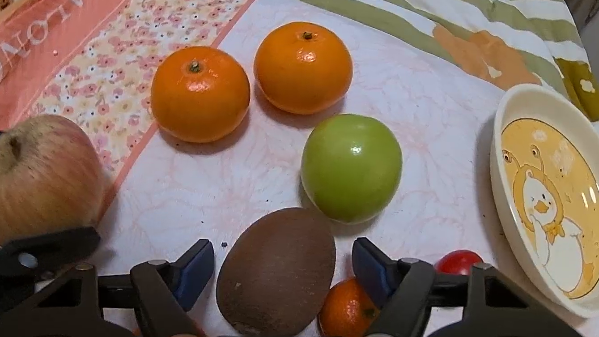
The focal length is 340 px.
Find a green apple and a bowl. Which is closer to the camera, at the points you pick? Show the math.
Green apple: at (351, 163), depth ≈ 15.0 cm
Bowl: at (562, 201), depth ≈ 20.0 cm
Comparison: 15.0 < 20.0
Answer: green apple
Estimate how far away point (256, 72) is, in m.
0.196
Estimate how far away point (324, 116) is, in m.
0.215
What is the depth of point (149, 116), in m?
0.202
